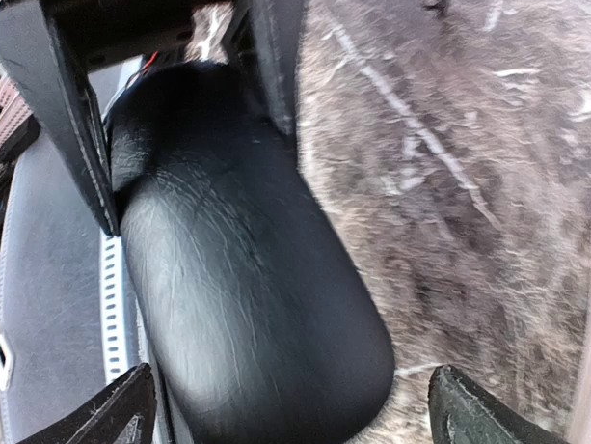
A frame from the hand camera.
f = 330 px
**Question:** Could you check if point 303,208 is closer to the camera than 0.07 meters? Return a boolean.
**Answer:** false

**Question:** Kindly provide the distance between point 303,208 and point 494,378.
**Answer:** 0.179 meters

**Question:** Does point 494,378 lie beyond 0.1 meters of the camera? Return a boolean.
**Answer:** true

